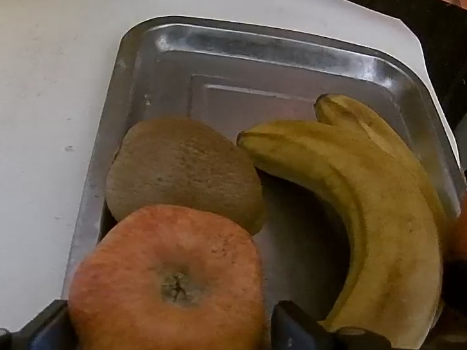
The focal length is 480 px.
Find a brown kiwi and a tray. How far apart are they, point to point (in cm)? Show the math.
Brown kiwi: pixel (165, 159), depth ≈ 18.5 cm
Tray: pixel (233, 75), depth ≈ 29.3 cm
Difference across the image ≈ 7.4 cm
Depth difference = 29.3 − 18.5 = 10.8 cm
Straight-line distance = √(difference across the image² + depth difference²) = √(7.4² + 10.8²) = 13.1 cm
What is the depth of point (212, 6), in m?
0.348
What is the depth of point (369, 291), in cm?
15.5
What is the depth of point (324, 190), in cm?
20.7
